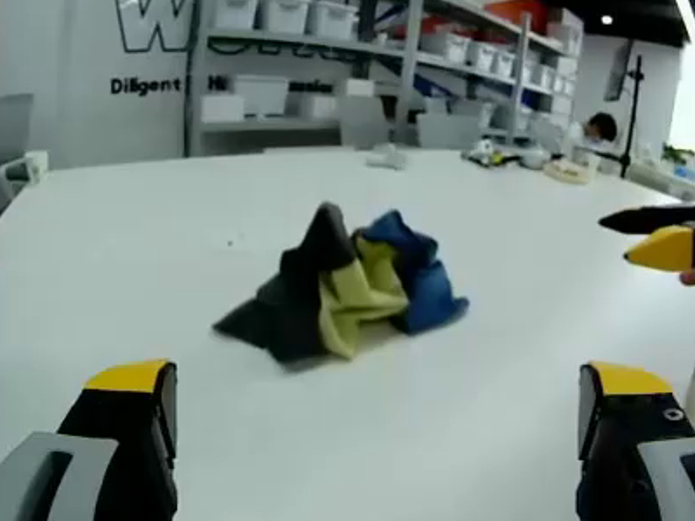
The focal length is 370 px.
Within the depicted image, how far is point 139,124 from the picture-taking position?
7.112 feet

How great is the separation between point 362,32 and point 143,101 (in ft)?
6.183

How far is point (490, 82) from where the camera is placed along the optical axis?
11.625ft

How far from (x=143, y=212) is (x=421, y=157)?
1.009 metres

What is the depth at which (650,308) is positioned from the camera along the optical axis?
44.8cm

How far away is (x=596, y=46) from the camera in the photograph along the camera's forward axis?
13.567 feet

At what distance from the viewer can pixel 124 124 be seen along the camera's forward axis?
2.104m

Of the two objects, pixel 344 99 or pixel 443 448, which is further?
pixel 344 99

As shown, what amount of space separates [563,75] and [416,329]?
15.990ft

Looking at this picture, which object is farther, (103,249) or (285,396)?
(103,249)

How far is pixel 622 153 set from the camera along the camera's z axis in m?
1.696

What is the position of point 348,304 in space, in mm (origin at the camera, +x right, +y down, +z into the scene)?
(1, 44, 368)

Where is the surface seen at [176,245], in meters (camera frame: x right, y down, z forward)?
(-0.264, -0.015, 0.528)

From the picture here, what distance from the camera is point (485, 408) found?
308mm

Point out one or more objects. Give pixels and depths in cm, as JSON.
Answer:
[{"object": "crumpled garment", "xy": [346, 289], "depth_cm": 35.7}, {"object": "white table", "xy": [384, 483], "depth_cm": 24.0}]

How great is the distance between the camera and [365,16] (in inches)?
103.59

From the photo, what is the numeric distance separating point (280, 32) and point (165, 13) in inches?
36.28

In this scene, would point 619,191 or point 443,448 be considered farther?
point 619,191
